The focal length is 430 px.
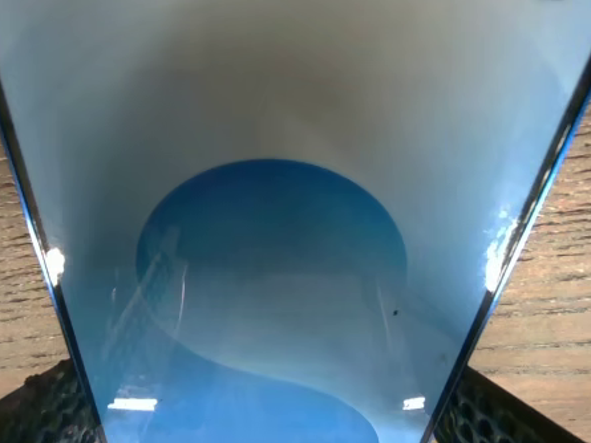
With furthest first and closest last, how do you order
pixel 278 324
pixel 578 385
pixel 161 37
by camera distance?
pixel 578 385
pixel 278 324
pixel 161 37

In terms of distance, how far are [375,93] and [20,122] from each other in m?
0.05

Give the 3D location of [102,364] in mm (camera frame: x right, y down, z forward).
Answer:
(-37, 27, 80)

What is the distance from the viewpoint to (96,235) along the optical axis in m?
0.07

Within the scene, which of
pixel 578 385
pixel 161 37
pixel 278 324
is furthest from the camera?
pixel 578 385

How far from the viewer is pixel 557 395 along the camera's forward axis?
0.10 metres

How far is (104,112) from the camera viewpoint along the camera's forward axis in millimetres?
60

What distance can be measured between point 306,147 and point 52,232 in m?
0.04

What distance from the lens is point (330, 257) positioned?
0.07 metres

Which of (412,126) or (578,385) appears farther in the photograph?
(578,385)

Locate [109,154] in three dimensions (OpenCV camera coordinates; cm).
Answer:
(-2.8, -1.0, 6.3)

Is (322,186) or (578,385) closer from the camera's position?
(322,186)

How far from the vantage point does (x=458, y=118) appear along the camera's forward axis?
0.06m

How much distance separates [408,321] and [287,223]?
31 millimetres

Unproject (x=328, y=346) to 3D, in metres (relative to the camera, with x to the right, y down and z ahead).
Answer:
(0.006, 0.024, 0.082)

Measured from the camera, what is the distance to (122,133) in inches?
2.41

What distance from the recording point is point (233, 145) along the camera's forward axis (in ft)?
0.21

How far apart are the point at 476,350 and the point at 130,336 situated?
0.07 meters

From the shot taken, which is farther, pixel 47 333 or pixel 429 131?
pixel 47 333

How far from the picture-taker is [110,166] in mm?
64

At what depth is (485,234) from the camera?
73 millimetres

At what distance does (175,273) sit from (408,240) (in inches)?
1.56

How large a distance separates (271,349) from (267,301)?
0.037 ft
